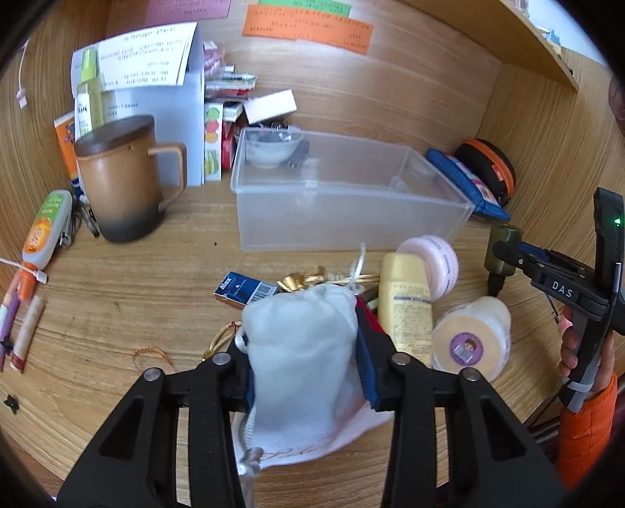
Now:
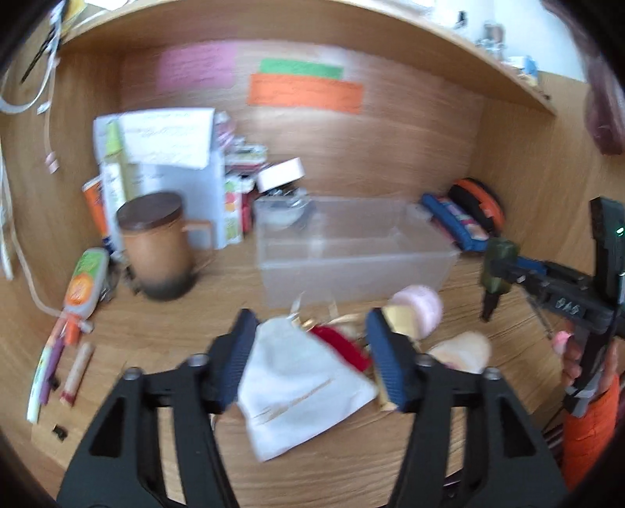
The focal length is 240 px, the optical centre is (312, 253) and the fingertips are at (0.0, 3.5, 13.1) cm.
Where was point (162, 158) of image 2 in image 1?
[137, 80]
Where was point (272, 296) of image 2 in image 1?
[249, 235]
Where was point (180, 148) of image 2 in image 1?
[157, 65]
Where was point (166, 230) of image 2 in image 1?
[127, 152]
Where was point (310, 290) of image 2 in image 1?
[297, 229]
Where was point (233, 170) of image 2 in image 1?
[217, 96]
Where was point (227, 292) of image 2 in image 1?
[197, 231]
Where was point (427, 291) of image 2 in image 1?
[441, 243]
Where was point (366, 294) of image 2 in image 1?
[366, 242]
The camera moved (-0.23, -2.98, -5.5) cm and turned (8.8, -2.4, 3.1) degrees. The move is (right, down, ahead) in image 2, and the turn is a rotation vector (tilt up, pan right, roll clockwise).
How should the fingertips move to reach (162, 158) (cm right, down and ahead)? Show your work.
In image 1: (137, 80)
Lens distortion: too large to triangulate
Estimated depth ≈ 24.2 cm
Right of the camera ≈ -18.8 cm
Down from the camera ≈ -11.9 cm
Offset = (right, down, depth) - fingertips = (-18.8, -11.9, 24.2) - (0.0, 3.5, 13.1) = (-18.8, -15.4, 11.1) cm
Between the fingers? no
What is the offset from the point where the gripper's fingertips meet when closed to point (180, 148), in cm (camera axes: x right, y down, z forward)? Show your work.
In image 1: (157, 65)
Lens distortion: too large to triangulate
Estimated depth ≈ 23.3 cm
Right of the camera ≈ -15.6 cm
Down from the camera ≈ -12.4 cm
Offset = (right, down, depth) - fingertips = (-15.6, -12.4, 23.3) - (0.0, 3.5, 13.1) = (-15.6, -15.9, 10.2) cm
Between the fingers? no
